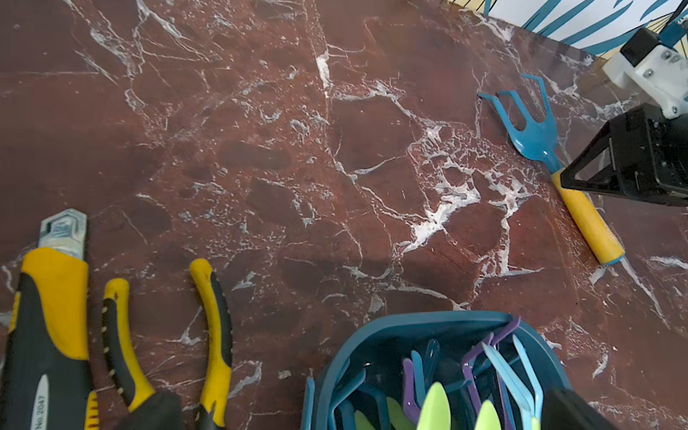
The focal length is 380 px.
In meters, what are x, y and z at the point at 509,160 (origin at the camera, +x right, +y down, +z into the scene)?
(0.179, -0.056, 0.400)

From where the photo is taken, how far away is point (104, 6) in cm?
28.7

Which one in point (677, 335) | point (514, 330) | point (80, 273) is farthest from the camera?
point (677, 335)

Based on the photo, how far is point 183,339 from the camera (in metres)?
0.226

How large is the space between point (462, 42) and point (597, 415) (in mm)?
452

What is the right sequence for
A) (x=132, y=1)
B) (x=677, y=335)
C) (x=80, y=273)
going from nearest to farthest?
(x=80, y=273) < (x=132, y=1) < (x=677, y=335)

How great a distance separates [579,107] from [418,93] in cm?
27.6

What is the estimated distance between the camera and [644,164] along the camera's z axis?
294 mm

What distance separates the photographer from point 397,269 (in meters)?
0.297

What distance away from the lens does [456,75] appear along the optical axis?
0.422 metres

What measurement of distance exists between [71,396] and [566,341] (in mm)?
355

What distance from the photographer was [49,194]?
0.748ft

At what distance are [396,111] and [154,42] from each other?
21.0 centimetres

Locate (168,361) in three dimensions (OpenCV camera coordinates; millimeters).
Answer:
(-96, 75, 219)

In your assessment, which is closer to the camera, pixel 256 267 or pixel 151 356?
pixel 151 356

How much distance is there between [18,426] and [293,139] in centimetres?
21.7

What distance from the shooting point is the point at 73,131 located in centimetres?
24.6

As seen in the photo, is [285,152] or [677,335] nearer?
[285,152]

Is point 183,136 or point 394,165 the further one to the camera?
point 394,165

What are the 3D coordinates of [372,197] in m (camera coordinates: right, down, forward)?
(0.025, -0.014, 0.315)

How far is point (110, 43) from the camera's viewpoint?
27.8 centimetres

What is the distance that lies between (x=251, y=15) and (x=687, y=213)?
0.608m

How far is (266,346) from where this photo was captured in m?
0.242
